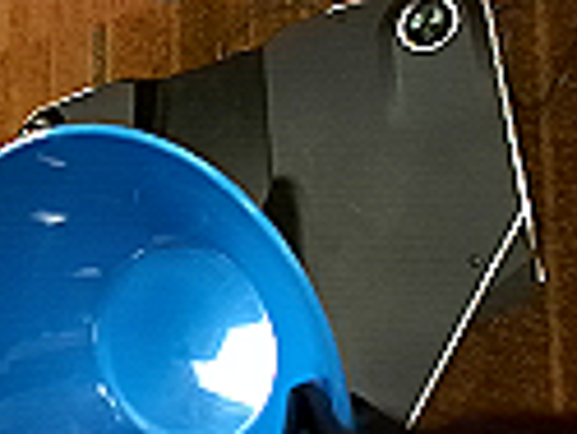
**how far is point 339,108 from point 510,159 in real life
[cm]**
16.5

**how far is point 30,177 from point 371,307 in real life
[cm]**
32.1

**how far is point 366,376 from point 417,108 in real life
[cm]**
25.5

